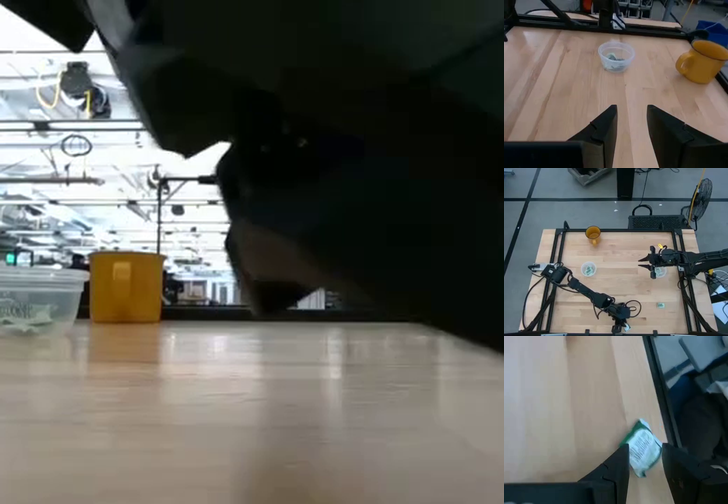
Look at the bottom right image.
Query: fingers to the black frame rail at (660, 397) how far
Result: 5.0 cm
